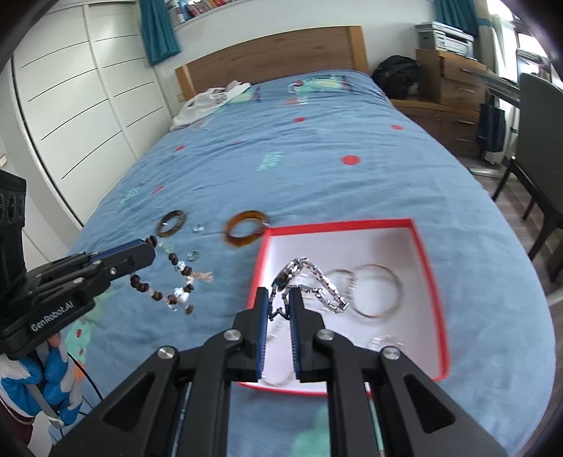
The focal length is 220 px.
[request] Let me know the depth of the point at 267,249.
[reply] About 29.3 cm
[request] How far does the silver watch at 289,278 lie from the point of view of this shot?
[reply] About 12.2 cm
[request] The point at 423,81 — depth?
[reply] About 104.8 cm
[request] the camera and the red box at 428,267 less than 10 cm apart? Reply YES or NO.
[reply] NO
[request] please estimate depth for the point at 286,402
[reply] About 17.3 cm
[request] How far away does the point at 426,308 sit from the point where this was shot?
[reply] About 19.4 cm
